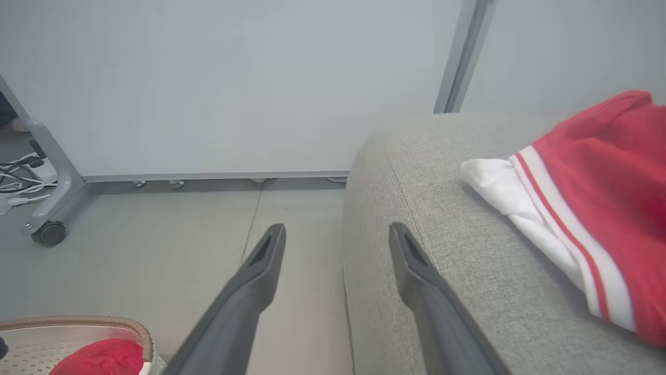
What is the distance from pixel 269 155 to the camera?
695 mm

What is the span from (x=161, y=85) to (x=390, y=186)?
55.1 cm

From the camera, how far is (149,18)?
45.5 cm

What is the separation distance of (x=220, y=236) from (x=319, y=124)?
14.34 inches

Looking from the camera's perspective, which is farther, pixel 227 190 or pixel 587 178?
pixel 227 190

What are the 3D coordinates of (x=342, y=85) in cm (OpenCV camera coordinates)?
(2.4, -23.4, 58.8)

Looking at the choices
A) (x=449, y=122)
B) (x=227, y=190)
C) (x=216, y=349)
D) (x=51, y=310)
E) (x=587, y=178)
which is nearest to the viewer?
(x=216, y=349)

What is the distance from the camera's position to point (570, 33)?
0.544 meters

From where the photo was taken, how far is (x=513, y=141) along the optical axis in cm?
26.4

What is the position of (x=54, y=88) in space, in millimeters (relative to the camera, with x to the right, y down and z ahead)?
(-585, -207, 509)

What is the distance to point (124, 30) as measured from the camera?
1.514 feet

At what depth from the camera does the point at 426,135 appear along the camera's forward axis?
0.296 meters

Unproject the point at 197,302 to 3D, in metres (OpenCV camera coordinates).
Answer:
(-0.256, 0.222, 0.484)

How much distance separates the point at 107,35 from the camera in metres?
0.462

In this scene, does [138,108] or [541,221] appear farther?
[138,108]

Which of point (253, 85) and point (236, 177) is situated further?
point (236, 177)

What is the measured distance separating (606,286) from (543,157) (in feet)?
0.303

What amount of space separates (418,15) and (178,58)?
1.626 feet

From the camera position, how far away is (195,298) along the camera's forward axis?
1.610 ft

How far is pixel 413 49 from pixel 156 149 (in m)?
0.661

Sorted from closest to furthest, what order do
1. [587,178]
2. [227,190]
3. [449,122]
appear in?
[587,178] < [449,122] < [227,190]

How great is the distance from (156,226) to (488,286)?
27.87 inches

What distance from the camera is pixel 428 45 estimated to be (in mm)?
551
